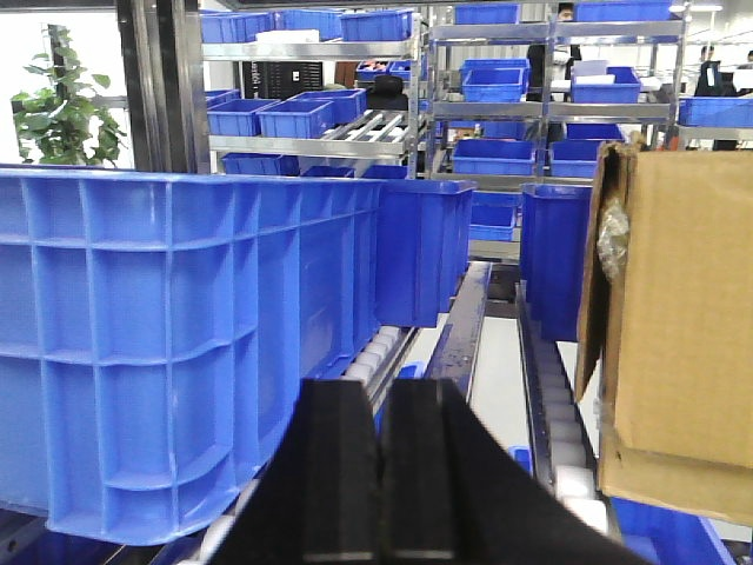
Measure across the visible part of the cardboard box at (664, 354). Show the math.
Actual span ≈ 19.3 cm
Edges: (664, 153), (664, 504)
Apparent span = 504 − 153 = 351 px
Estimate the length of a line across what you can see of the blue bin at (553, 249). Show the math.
Actual span ≈ 17.0 cm
Edges: (549, 339), (556, 185)
Apparent span = √((556 − 549)² + (339 − 185)²) = 154 px
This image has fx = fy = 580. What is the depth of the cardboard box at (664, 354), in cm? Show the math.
Distance from the camera = focal length × actual span ÷ apparent span = 580 × 19.3 ÷ 351 = 31.9 cm
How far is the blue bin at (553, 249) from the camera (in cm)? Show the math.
Distance from the camera = focal length × actual span ÷ apparent span = 580 × 17.0 ÷ 154 = 64.0 cm
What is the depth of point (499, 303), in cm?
103.3
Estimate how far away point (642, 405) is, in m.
0.31
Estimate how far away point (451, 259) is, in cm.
73.0
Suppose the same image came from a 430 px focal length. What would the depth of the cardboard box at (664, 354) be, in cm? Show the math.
Distance from the camera = focal length × actual span ÷ apparent span = 430 × 19.3 ÷ 351 = 23.6 cm
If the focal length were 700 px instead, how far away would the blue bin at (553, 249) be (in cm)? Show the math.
Distance from the camera = focal length × actual span ÷ apparent span = 700 × 17.0 ÷ 154 = 77.3 cm
